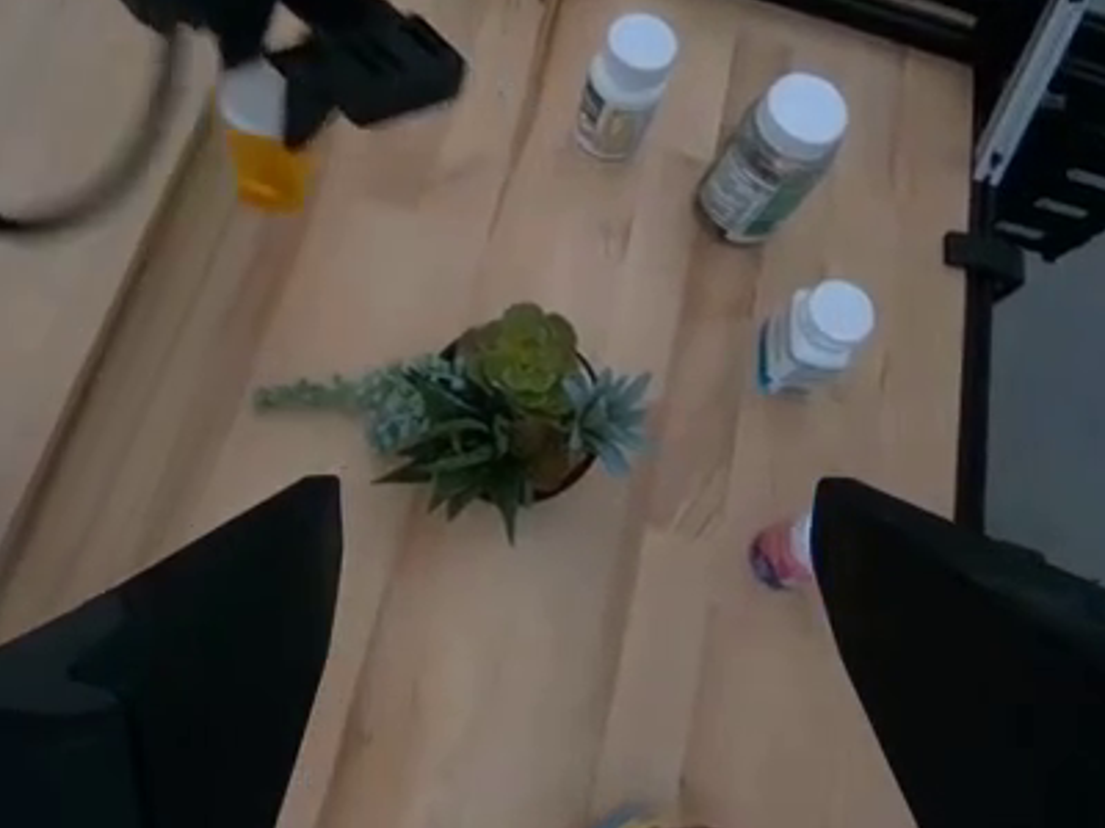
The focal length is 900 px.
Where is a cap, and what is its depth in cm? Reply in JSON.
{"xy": [799, 117], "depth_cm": 52.1}
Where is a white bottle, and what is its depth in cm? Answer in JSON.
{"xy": [628, 70], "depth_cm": 54.9}
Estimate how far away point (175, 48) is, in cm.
55.6
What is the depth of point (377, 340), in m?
0.556
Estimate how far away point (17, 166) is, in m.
0.511
